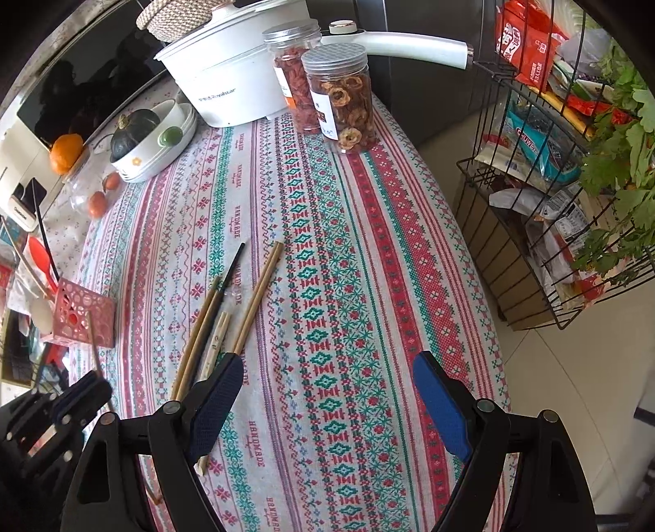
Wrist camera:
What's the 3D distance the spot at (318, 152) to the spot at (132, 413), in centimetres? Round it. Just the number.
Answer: 37
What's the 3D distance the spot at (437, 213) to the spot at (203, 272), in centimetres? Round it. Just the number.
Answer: 23
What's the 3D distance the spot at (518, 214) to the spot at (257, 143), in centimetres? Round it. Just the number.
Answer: 38
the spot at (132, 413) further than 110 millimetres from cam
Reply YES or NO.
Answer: YES
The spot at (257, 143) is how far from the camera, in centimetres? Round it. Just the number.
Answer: 29
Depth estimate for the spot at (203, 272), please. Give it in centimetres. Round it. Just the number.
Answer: 24
